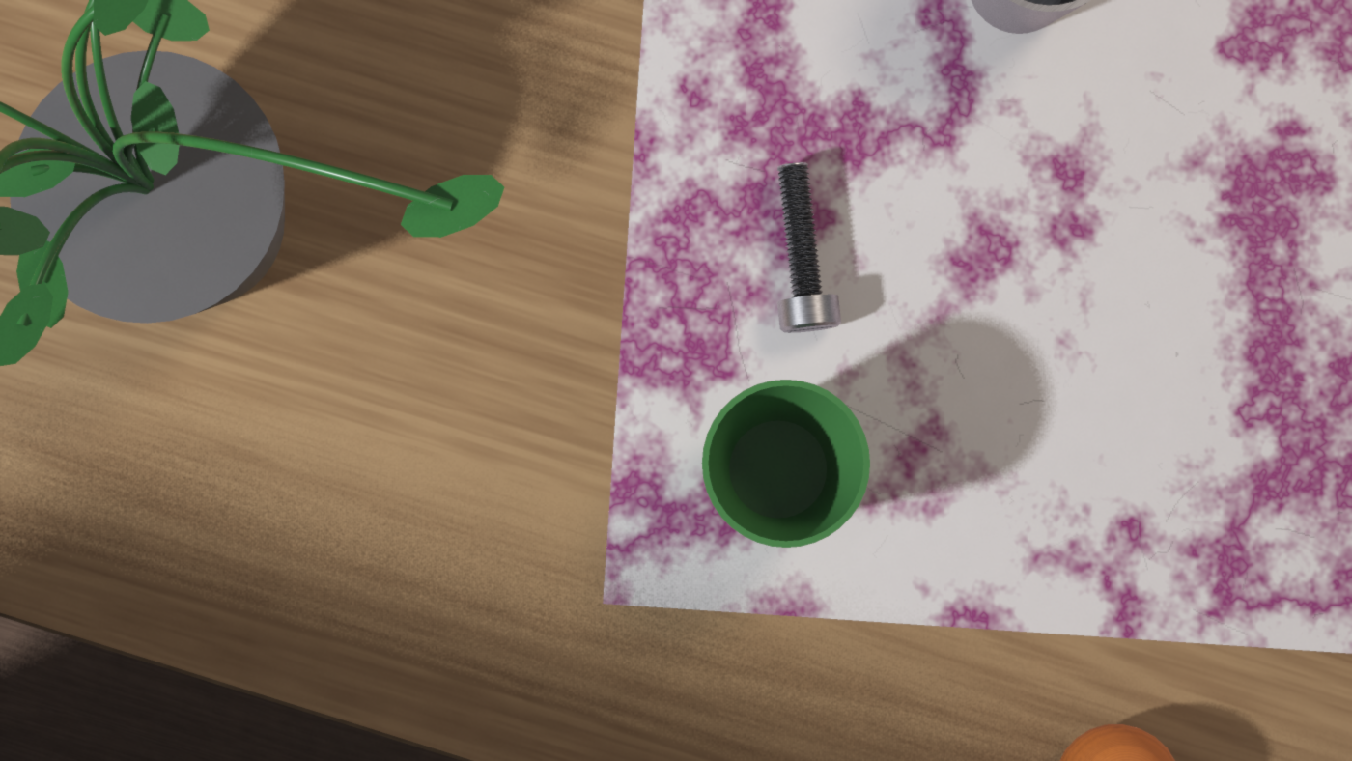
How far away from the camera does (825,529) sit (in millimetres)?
1061

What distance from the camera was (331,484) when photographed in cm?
114.6

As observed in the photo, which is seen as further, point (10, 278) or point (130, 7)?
point (10, 278)

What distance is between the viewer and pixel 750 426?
1.137 m

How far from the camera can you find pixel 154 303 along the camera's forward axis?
104.0 centimetres

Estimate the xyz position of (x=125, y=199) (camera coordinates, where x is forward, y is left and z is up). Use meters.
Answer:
(1.043, 0.249, 0.082)

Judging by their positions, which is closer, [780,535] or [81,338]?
[780,535]

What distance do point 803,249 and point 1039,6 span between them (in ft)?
0.541

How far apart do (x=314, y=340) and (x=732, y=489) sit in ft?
0.725

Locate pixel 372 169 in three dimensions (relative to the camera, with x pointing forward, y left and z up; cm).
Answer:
(115.7, 15.2, 10.6)

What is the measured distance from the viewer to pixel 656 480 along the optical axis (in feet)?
3.758

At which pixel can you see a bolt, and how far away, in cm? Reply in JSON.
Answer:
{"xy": [802, 259], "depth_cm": 113.3}

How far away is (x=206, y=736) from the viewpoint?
6.113 ft

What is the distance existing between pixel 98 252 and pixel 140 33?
6.63 inches

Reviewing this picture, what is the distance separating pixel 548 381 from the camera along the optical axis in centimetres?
114.9

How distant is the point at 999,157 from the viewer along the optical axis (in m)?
1.157

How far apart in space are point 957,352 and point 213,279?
36.7cm

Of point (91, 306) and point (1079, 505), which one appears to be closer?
point (91, 306)
